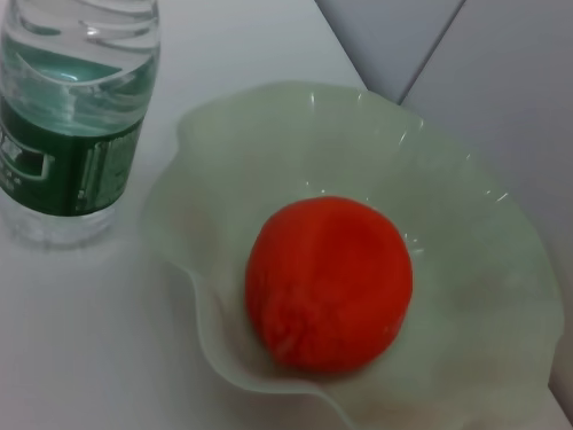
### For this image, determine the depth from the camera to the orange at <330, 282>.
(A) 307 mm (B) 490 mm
A

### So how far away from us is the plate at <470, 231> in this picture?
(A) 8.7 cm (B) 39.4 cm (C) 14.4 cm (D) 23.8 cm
B

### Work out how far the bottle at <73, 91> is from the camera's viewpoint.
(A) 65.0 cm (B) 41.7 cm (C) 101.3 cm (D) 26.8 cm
D

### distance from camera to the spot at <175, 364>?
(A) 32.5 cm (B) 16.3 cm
A

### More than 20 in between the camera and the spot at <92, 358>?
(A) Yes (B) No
B

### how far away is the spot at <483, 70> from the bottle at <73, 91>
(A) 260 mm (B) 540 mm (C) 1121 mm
A

